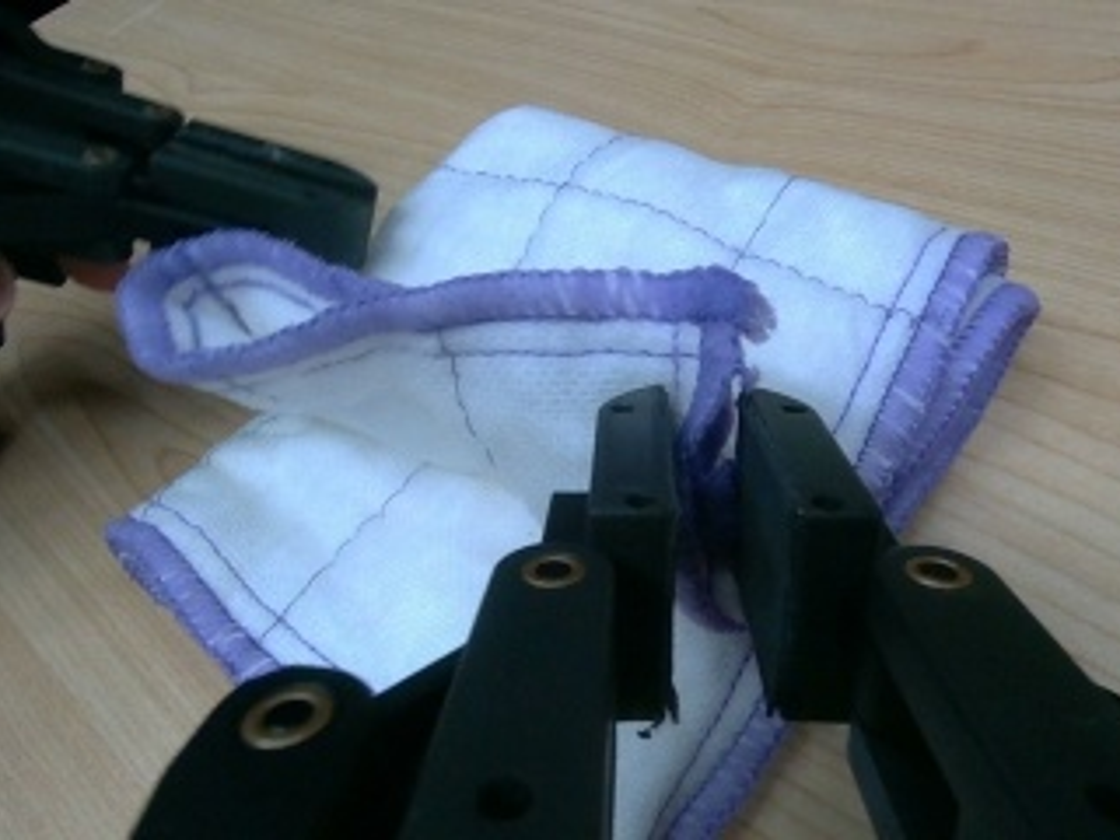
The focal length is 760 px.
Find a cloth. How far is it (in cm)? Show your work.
Position in the image: (288, 561)
Opposite edges: (166, 487), (978, 233)
Size in pixels = √((978 − 166)² + (487 − 233)²) = 851 px
Actual size ≈ 17.2 cm
Distance from the camera = focal length × actual size ÷ size in pixels = 760 × 17.2 ÷ 851 = 15.4 cm
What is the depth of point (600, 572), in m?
0.069
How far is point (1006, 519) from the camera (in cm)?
13.5
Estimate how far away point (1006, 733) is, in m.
0.050
